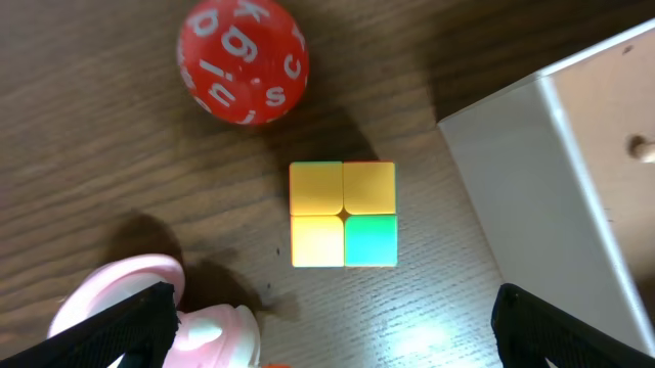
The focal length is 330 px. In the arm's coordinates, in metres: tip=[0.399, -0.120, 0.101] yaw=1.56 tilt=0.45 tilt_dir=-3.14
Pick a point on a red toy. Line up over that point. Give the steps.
Red toy: pixel (242, 47)
Going straight down, the gripper lands at: (328, 256)
Offset right in the picture ≈ -0.038 m
Offset up in the picture ≈ 0.091 m
Picture right, in the arm's axes = (cos(yaw), sin(yaw)) = (cos(1.56), sin(1.56)) = (0.011, 1.000)
Picture up, in the arm's axes = (-sin(yaw), cos(yaw)) = (-1.000, 0.011)
Move = offset right × picture right + offset up × picture up = -0.038 × (0.011, 1.000) + 0.091 × (-1.000, 0.011) = (-0.091, -0.037) m
New position = tip + move = (0.399, -0.120) + (-0.091, -0.037) = (0.308, -0.157) m
Distance to move = √((-0.091)² + (-0.037)²) = 0.098 m
Lined up before the move (within 0.02 m)? 0.098 ≥ 0.02, so no
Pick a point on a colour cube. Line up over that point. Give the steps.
Colour cube: pixel (342, 203)
Going straight down, the gripper lands at: (328, 256)
Offset right in the picture ≈ 0.006 m
Offset up in the picture ≈ 0.025 m
Picture right, in the arm's axes = (cos(yaw), sin(yaw)) = (cos(1.56), sin(1.56)) = (0.011, 1.000)
Picture up, in the arm's axes = (-sin(yaw), cos(yaw)) = (-1.000, 0.011)
Move = offset right × picture right + offset up × picture up = 0.006 × (0.011, 1.000) + 0.025 × (-1.000, 0.011) = (-0.025, 0.006) m
New position = tip + move = (0.399, -0.120) + (-0.025, 0.006) = (0.374, -0.114) m
Distance to move = √((-0.025)² + 0.006²) = 0.026 m
Lined up before the move (within 0.02 m)? 0.026 ≥ 0.02, so no
